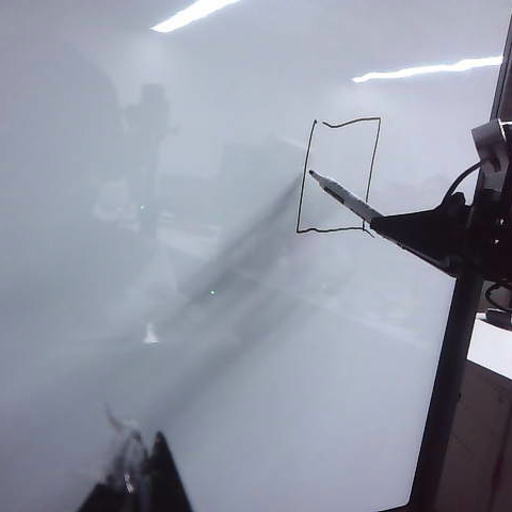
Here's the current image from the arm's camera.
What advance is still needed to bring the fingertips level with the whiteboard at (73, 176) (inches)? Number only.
13.6
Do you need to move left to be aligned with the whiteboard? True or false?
True
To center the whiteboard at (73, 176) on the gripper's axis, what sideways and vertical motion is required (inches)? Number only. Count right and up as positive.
-4.0, -2.6
